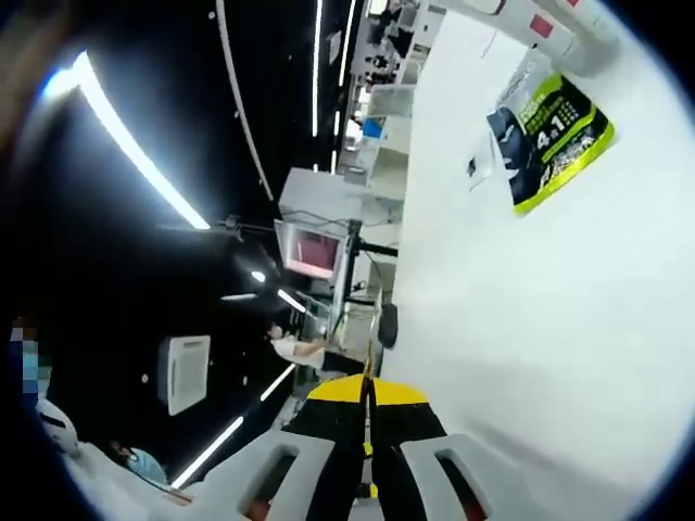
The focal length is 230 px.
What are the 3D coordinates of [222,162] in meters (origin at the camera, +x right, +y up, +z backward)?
(-1.873, 1.469, -2.396)

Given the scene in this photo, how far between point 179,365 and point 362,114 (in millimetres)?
5977

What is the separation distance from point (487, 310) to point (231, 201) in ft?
11.917

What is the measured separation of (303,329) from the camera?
5.388 m

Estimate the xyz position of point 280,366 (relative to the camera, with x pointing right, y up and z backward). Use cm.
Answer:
(-199.6, -231.2, -505.0)

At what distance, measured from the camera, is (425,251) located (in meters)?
0.381

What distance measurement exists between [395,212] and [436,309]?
13.101ft

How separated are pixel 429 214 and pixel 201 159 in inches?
112.32

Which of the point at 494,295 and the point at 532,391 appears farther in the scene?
the point at 494,295

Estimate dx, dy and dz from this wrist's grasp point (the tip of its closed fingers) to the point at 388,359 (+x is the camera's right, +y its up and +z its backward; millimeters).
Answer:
(43, -130, -331)

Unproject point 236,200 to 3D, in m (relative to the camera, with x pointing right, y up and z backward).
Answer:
(-1.952, 1.113, -3.053)

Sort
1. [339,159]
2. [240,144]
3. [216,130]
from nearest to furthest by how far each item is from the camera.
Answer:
1. [216,130]
2. [240,144]
3. [339,159]

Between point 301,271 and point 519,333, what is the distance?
0.919m

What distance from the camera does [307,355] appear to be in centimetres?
212.7

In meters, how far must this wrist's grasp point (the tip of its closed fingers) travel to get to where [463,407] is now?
0.118

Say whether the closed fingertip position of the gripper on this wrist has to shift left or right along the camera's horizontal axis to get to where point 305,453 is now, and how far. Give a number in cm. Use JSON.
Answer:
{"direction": "left", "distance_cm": 2.7}

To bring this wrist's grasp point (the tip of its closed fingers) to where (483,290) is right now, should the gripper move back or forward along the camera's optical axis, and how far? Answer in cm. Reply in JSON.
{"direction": "forward", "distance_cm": 6.8}

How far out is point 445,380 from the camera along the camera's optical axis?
0.221 metres

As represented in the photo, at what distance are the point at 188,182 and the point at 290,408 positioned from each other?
5486 millimetres

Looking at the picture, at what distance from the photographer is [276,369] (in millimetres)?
4925

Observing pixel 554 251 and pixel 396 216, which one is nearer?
pixel 554 251

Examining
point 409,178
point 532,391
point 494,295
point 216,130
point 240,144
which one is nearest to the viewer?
point 532,391

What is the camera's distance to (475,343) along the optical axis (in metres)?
0.189

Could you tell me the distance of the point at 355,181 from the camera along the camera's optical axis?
3.708m

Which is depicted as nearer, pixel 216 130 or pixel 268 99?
pixel 216 130

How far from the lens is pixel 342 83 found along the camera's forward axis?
169.22 inches

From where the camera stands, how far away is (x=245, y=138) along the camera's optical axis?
2670mm
